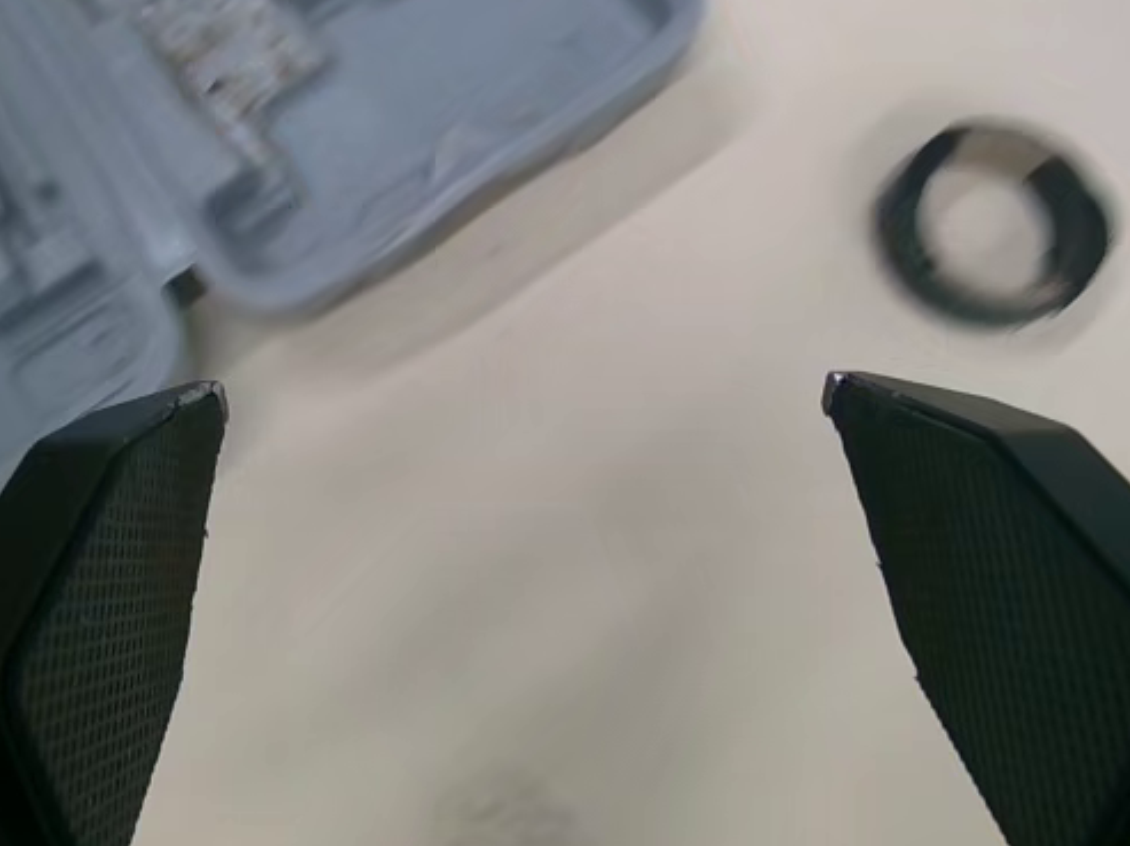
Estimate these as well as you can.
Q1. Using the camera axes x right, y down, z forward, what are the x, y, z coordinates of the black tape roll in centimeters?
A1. (13.0, -3.8, 20.4)

